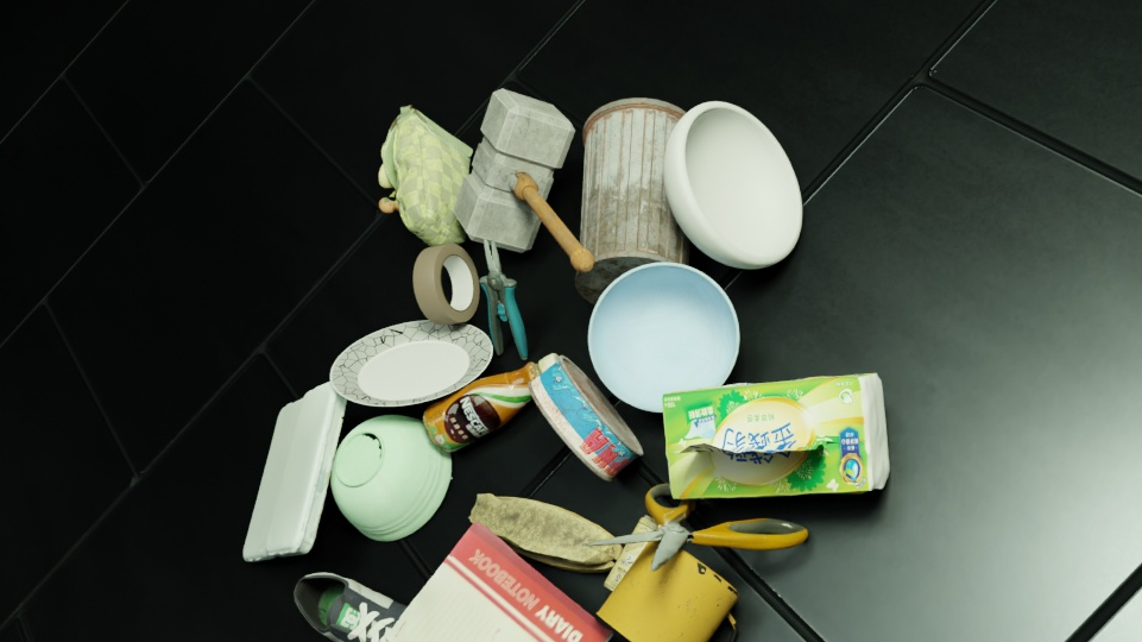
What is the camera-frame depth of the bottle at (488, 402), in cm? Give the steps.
Edges: (427, 434), (540, 370)
Actual size across the line of sight ≈ 14.4 cm
Size in the image = sqrt((540 - 427)^2 + (434 - 370)^2) = 130 px
Focal length ≈ 1090 px
Depth = focal length * actual size / size in the image = 1090 * 14.4 / 130 = 120.7 cm
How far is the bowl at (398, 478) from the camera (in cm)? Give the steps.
Edges: (389, 415), (389, 542)
Actual size across the line of sight ≈ 14.5 cm
Size in the image = 542 - 415 = 127 px
Depth = focal length * actual size / size in the image = 1090 * 14.5 / 127 = 124.4 cm
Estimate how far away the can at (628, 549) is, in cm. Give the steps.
Edges: (651, 518), (605, 588)
Actual size across the line of sight ≈ 8.2 cm
Size in the image = sqrt((651 - 605)^2 + (588 - 518)^2) = 84 px
Depth = focal length * actual size / size in the image = 1090 * 8.2 / 84 = 106.4 cm
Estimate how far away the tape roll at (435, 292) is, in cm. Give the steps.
Edges: (445, 244), (446, 325)
Actual size across the line of sight ≈ 9.6 cm
Size in the image = sqrt((446 - 445)^2 + (325 - 244)^2) = 81 px
Depth = focal length * actual size / size in the image = 1090 * 9.6 / 81 = 129.2 cm
